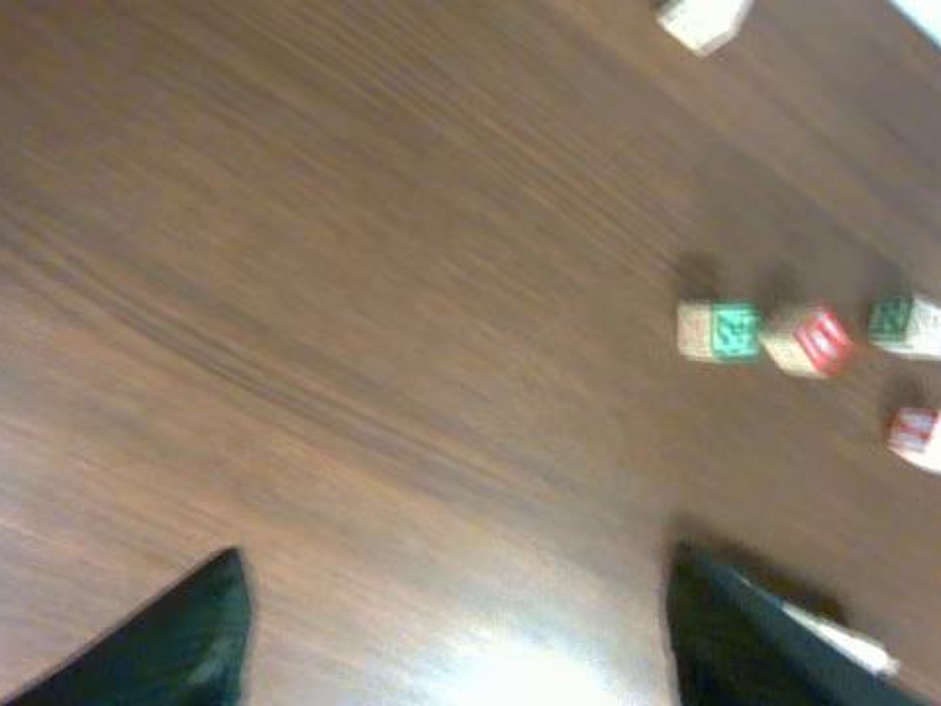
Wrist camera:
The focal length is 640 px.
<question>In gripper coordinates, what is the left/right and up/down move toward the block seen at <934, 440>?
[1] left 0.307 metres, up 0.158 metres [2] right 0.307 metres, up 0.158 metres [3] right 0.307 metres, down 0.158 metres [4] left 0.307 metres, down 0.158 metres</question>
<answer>[3] right 0.307 metres, down 0.158 metres</answer>
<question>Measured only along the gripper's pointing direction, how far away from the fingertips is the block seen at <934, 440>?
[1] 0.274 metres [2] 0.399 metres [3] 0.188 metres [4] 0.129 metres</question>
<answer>[1] 0.274 metres</answer>
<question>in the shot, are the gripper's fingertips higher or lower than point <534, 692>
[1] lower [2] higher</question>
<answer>[2] higher</answer>
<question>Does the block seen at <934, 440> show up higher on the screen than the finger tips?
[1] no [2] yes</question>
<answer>[2] yes</answer>
